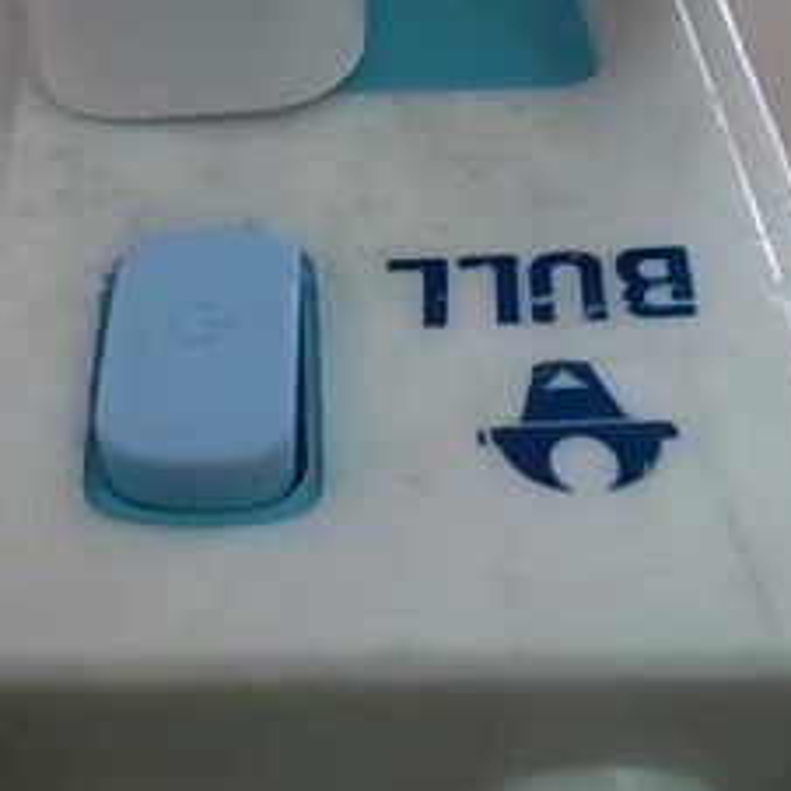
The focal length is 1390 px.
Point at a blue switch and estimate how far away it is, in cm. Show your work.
Pixel: (197, 404)
Endpoints: (99, 371), (302, 371)
Apparent size = 302 - 99 = 203 px
Actual size ~ 1.1 cm
Distance from the camera = focal length * actual size / apparent size = 1390 * 1.1 / 203 = 7.5 cm
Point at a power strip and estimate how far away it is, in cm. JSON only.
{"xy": [610, 593], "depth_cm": 6.9}
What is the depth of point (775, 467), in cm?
7.2
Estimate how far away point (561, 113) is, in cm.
9.2
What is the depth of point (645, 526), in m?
0.071
